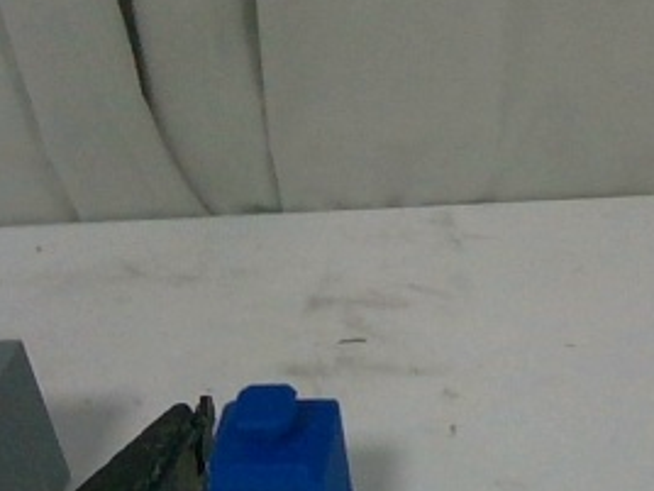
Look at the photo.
### How much distance lies between pixel [594, 147] and pixel [525, 414], point to point (cm)? Leave out the unit.
19.8

### What's the distance from my viewpoint to pixel [525, 414] (cm)? Leave out the unit.
46.4

### Pixel [560, 387] — depth (cm)? Leave out the unit.
47.6

